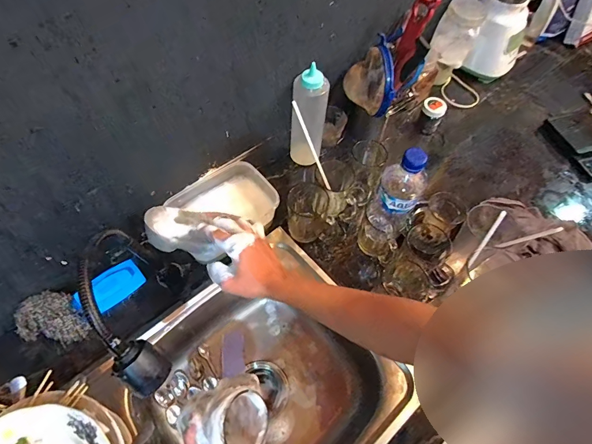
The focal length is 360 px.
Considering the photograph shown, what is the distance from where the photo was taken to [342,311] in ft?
1.593

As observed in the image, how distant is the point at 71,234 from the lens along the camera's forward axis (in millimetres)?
569

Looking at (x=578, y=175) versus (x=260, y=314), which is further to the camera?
(x=578, y=175)

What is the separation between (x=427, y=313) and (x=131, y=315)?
1.639 ft

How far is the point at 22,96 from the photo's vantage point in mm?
383

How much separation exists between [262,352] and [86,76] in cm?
56.9

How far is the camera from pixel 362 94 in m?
0.706

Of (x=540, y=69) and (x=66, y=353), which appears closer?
(x=66, y=353)

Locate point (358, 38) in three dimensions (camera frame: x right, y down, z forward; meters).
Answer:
(0.132, -0.386, 0.750)

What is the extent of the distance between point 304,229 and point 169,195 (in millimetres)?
263

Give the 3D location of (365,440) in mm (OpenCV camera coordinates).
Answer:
(115, 360, 588)

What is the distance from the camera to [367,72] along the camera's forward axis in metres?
0.692

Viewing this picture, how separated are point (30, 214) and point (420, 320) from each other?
540 mm

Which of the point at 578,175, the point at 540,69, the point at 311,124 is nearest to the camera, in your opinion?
the point at 311,124

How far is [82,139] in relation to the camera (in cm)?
46.7

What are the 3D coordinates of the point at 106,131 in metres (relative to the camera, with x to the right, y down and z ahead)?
(-0.256, -0.123, 0.481)

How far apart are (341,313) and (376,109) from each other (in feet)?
1.367

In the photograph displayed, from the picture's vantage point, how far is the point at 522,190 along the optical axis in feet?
2.738

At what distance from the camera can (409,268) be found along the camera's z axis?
2.052ft

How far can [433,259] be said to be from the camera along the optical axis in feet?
2.233

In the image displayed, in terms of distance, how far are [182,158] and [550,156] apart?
880 millimetres

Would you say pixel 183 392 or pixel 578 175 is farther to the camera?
pixel 578 175

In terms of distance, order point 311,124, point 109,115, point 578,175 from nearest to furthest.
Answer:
1. point 109,115
2. point 311,124
3. point 578,175
